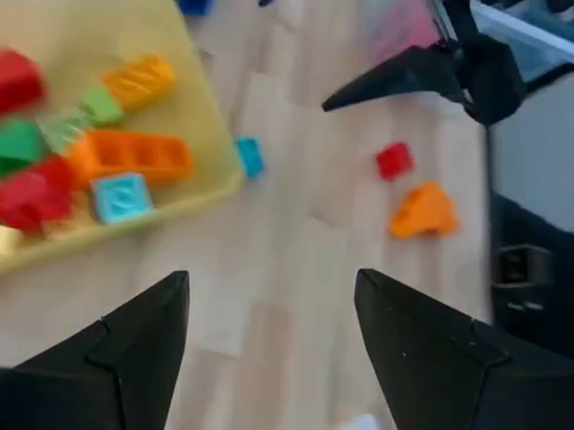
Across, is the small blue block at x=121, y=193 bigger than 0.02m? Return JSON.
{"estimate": true}
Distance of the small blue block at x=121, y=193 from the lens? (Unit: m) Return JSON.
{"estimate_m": 0.289}
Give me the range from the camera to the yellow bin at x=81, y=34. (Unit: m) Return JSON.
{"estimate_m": 0.359}
